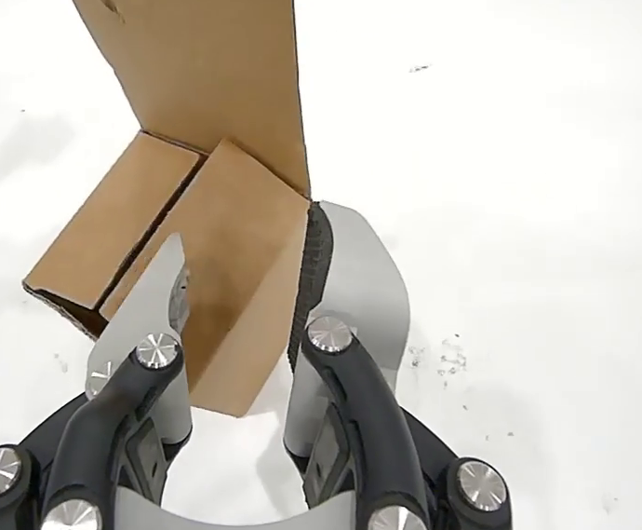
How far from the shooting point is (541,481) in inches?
7.53

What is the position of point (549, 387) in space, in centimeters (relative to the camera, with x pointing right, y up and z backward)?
(9.4, -5.2, -20.2)

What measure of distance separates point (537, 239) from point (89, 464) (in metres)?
0.21

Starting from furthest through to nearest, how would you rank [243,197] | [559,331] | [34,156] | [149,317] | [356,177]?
[34,156] → [356,177] → [559,331] → [243,197] → [149,317]

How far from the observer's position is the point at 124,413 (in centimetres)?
7.3

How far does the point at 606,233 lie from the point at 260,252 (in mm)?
170

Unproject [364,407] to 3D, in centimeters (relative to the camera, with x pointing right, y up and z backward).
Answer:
(0.6, -2.4, -7.8)

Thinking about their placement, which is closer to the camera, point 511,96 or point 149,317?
point 149,317

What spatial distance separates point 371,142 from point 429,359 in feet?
0.39

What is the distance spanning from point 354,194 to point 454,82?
91mm

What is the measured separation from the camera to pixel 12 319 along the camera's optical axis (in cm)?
23.8

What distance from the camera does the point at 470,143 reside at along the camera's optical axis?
246mm

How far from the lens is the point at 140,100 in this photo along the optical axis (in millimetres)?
155

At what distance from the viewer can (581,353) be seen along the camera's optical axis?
0.674ft

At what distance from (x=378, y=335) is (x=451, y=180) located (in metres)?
0.16

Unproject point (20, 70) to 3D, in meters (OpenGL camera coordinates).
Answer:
(-0.238, 0.152, -0.310)

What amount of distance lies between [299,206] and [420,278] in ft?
0.31

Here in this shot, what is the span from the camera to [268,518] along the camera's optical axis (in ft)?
0.64

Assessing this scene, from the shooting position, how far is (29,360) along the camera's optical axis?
22.9 centimetres

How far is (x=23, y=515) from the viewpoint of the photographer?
0.06m

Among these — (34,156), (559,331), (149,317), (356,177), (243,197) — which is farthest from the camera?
(34,156)

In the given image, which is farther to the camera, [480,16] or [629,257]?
[480,16]

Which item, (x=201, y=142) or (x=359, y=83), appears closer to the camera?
(x=201, y=142)
